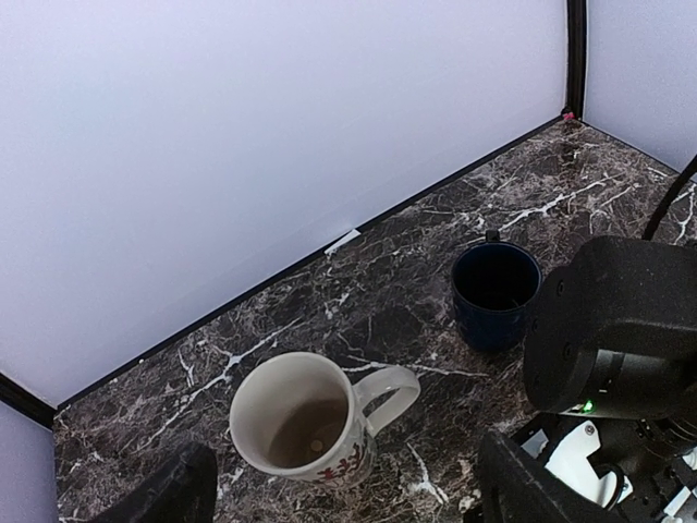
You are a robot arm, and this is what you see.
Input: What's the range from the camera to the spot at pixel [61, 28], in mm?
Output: 249 millimetres.
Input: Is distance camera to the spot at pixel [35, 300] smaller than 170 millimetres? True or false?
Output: False.
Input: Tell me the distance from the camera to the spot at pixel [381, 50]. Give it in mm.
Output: 429 millimetres.
